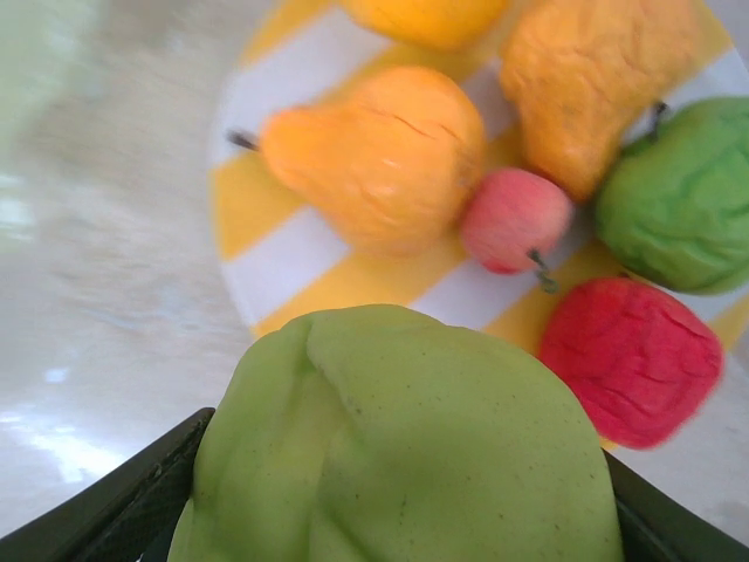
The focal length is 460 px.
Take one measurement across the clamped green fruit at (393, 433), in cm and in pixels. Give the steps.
True span ≈ 6.7 cm
Opposite edges: (204, 433), (596, 433)
Span in pixels = 596 − 204 = 392 px
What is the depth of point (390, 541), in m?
0.061
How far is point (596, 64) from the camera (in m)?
0.158
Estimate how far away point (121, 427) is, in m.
0.202
